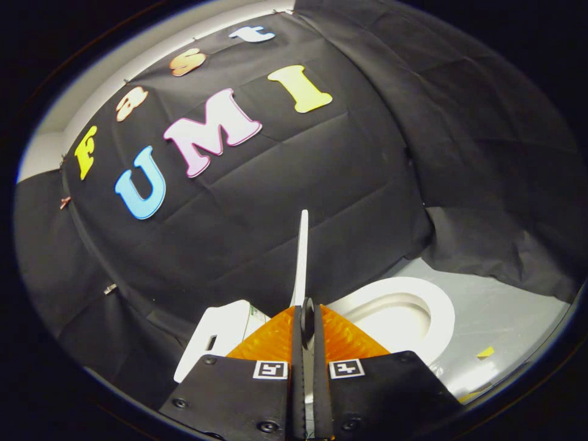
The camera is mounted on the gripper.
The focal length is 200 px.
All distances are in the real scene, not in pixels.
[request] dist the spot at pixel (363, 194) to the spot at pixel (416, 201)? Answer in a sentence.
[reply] The distance of the spot at pixel (363, 194) from the spot at pixel (416, 201) is about 12.5 inches.
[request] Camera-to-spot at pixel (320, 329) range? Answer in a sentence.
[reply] The distance between the lens and the spot at pixel (320, 329) is 4.0 inches.
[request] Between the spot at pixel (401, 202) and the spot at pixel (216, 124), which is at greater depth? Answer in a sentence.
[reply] Between the spot at pixel (401, 202) and the spot at pixel (216, 124), the greater distance from the camera belongs to the spot at pixel (401, 202).
